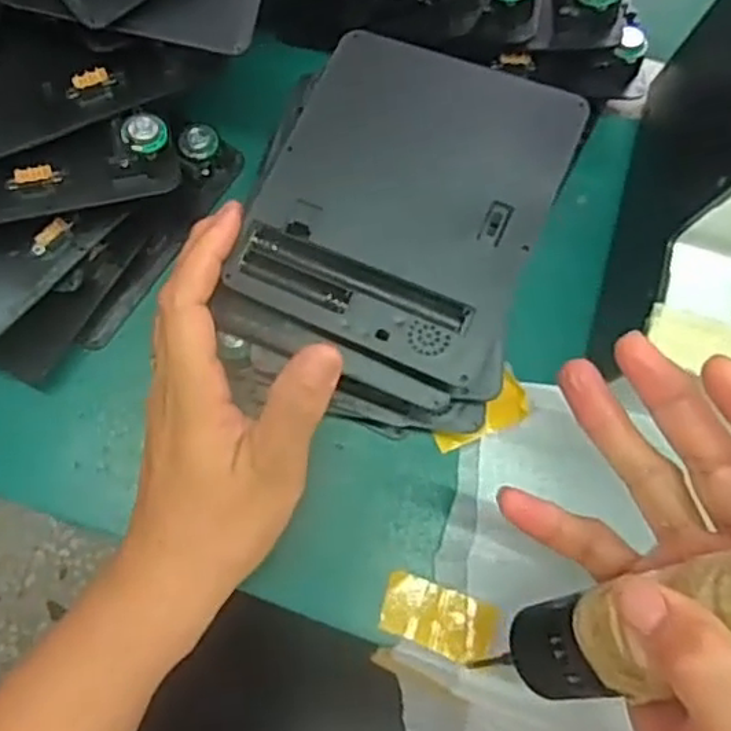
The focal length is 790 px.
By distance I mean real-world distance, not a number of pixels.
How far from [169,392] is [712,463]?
0.654 feet

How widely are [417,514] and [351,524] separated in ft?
0.103

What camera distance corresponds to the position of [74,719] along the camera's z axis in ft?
1.008

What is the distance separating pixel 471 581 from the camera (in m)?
0.382

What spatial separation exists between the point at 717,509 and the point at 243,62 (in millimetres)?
316

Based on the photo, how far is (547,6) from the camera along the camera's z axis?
16.18 inches

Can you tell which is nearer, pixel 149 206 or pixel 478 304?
pixel 478 304

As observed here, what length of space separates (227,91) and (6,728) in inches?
12.66

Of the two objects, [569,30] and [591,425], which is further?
[569,30]

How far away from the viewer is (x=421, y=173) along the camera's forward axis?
1.083ft

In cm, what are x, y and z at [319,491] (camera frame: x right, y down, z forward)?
(-2.5, 5.8, 39.1)

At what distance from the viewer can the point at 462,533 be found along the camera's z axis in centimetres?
38.8

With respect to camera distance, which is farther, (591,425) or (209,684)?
(209,684)

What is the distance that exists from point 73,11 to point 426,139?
16.0 cm

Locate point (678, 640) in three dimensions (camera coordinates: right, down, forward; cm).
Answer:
(8.6, 7.6, 25.2)

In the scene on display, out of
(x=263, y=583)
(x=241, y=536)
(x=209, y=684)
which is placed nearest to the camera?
(x=241, y=536)

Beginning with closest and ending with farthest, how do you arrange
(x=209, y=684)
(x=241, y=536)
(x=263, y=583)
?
(x=241, y=536) < (x=263, y=583) < (x=209, y=684)

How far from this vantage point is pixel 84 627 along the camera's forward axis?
312 millimetres

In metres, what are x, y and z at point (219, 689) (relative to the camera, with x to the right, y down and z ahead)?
(-0.093, 0.192, 0.499)

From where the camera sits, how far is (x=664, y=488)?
320 mm

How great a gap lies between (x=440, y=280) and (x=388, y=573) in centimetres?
14.5

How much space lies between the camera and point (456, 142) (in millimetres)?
330

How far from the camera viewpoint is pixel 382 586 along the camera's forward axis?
0.383 meters
